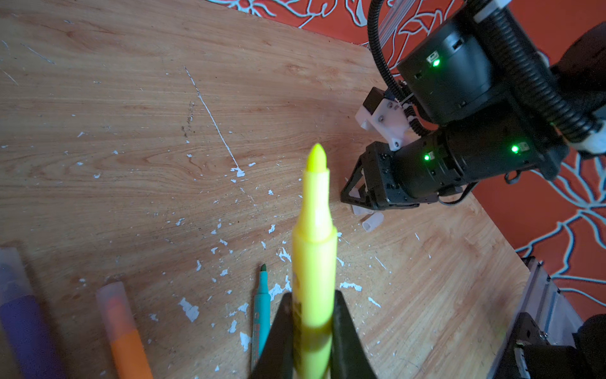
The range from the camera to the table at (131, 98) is 24.3 centimetres.
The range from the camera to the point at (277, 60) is 42.3 centimetres.
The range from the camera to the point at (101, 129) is 21.2 centimetres.
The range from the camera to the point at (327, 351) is 6.6 centimetres.
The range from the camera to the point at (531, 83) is 13.7 centimetres.
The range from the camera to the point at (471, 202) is 50.6 centimetres.
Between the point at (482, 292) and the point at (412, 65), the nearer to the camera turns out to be the point at (412, 65).
